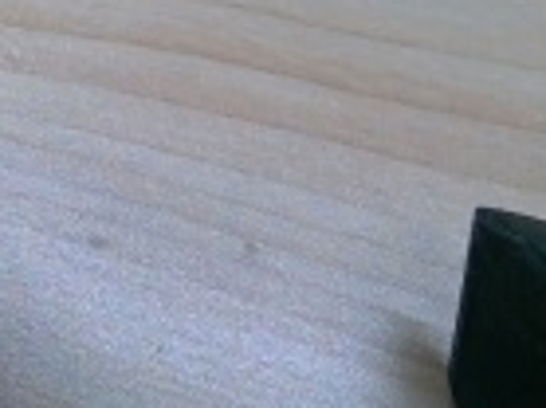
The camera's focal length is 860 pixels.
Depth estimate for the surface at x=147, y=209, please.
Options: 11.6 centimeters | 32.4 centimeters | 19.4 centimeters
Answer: 11.6 centimeters
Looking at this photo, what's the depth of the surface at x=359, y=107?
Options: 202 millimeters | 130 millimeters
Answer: 130 millimeters
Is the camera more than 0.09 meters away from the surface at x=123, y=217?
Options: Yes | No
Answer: Yes
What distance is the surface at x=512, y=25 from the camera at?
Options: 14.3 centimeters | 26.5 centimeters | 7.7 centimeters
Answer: 14.3 centimeters
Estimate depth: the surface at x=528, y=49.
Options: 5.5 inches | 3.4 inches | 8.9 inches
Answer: 5.5 inches
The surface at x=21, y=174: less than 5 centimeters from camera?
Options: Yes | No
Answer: No
